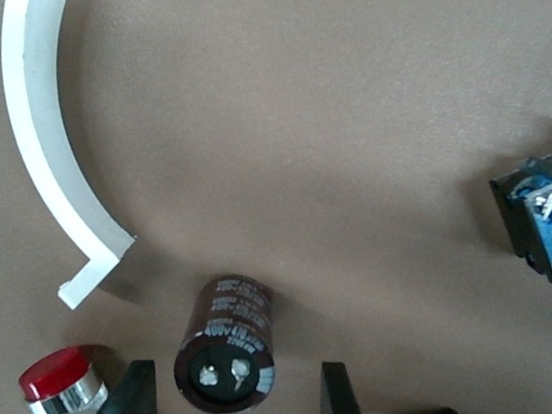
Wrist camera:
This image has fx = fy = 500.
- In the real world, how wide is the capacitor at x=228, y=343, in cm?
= 2.7
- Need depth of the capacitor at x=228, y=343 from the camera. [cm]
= 14.5
